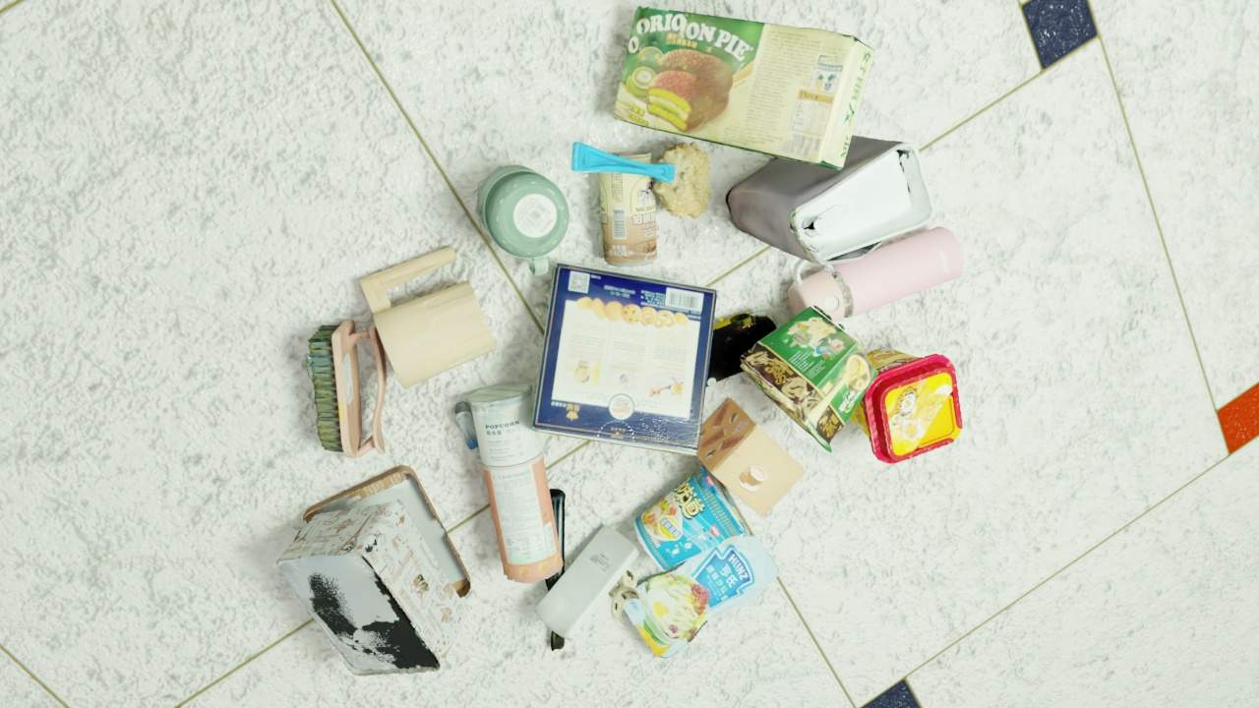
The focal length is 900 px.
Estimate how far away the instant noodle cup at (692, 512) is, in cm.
107.1
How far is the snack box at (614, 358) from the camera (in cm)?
96.7
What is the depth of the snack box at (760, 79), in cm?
86.9
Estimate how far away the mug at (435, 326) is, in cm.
93.5
